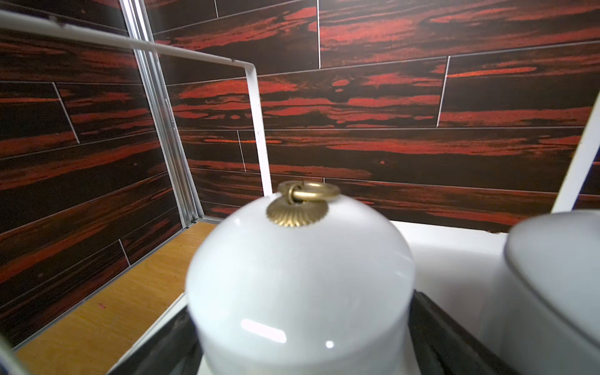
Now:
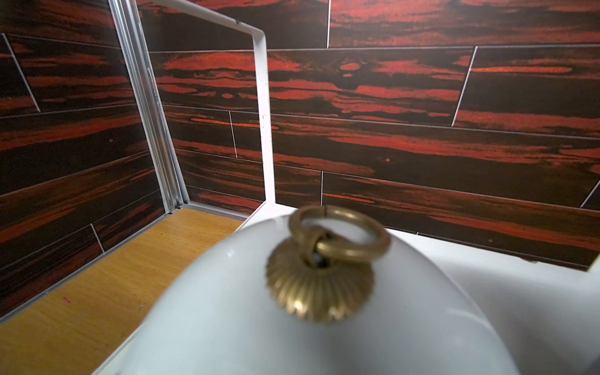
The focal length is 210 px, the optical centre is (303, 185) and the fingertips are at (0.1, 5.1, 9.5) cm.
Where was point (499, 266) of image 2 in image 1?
[466, 237]
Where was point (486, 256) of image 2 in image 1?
[457, 231]
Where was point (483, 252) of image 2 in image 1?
[456, 229]
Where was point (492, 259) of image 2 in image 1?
[462, 234]
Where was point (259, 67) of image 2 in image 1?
[252, 92]
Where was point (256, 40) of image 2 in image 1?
[248, 71]
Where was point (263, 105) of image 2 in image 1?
[257, 123]
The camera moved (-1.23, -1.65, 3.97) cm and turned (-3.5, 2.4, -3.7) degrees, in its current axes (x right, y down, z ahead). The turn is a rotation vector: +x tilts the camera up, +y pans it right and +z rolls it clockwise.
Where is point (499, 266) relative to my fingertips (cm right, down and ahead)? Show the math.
Match in image 1: (466, 237)
Lens distortion: small
Corrected for the turn = (466, 237) rotated by (3.5, -2.4, 3.7) degrees = (447, 232)
Parallax in x = 447 - 499 = -52 px
Pixels from centre = 447 - 303 = 144 px
Depth = (focal length * move right - pixels from centre * move ahead) / parallax = (210 * (-1.23) - 144 * 3.97) / (-52) = (-258.3 - 571.68) / (-52) = -829.98 / (-52) = 16.0 cm
Right of the camera ≈ 14.9 cm
Down from the camera ≈ 5.8 cm
Offset = (right, down, depth) - fingertips = (14.9, 5.8, 16.0) - (0.1, 5.1, 9.5) = (14.8, 0.7, 6.5) cm
Between the fingers? no
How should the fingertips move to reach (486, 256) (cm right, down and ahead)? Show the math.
Match in image 1: (457, 231)
Lens distortion: small
Corrected for the turn = (457, 231) rotated by (3.5, -2.4, 3.7) degrees = (439, 226)
Parallax in x = 439 - 486 = -47 px
Pixels from centre = 439 - 303 = 136 px
Depth = (focal length * move right - pixels from centre * move ahead) / parallax = (210 * (-1.23) - 136 * 3.97) / (-47) = (-258.3 - 539.92) / (-47) = -798.22 / (-47) = 17.0 cm
Right of the camera ≈ 14.8 cm
Down from the camera ≈ 5.3 cm
Offset = (right, down, depth) - fingertips = (14.8, 5.3, 17.0) - (0.1, 5.1, 9.5) = (14.7, 0.2, 7.5) cm
Between the fingers? no
